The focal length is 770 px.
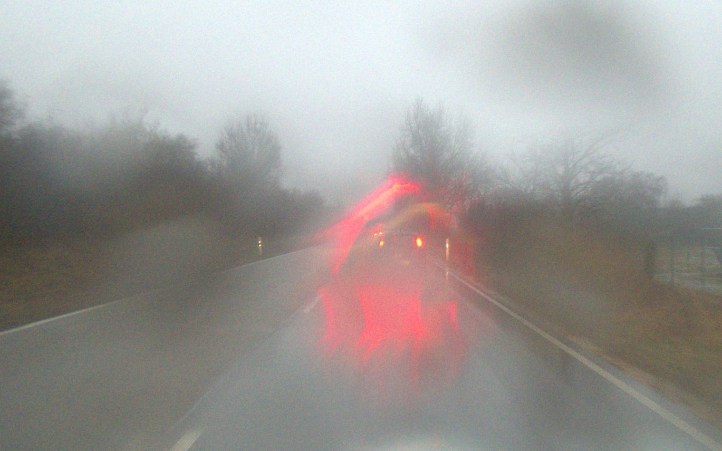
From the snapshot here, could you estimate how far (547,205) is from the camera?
31344 millimetres

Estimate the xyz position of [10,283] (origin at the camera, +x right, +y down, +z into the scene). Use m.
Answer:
(-7.98, 1.26, 17.93)

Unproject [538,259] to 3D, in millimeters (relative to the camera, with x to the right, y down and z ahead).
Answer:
(7021, 1287, 30009)

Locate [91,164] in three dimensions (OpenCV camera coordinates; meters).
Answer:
(-9.34, -2.01, 27.10)

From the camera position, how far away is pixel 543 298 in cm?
1594

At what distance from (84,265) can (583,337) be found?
1606 cm

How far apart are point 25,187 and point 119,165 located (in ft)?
30.5

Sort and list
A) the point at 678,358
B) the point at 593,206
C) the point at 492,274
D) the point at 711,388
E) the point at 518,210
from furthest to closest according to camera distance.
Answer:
the point at 518,210 → the point at 593,206 → the point at 492,274 → the point at 678,358 → the point at 711,388

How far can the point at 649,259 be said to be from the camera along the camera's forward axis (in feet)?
68.8

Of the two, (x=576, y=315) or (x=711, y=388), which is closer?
(x=711, y=388)

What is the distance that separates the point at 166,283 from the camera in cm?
2006

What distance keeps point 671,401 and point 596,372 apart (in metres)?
1.23

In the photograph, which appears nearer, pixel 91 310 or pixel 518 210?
pixel 91 310

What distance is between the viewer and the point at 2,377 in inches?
318

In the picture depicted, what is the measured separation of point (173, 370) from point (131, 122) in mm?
32171

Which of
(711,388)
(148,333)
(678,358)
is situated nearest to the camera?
(711,388)

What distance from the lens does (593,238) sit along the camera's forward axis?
26449 millimetres

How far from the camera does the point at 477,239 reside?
4693 cm

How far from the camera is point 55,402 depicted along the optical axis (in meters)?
6.83

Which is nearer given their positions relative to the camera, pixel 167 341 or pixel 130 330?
pixel 167 341

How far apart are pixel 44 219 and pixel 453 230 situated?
20890 millimetres

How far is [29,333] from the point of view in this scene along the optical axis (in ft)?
36.6

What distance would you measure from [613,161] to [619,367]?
21.1 m
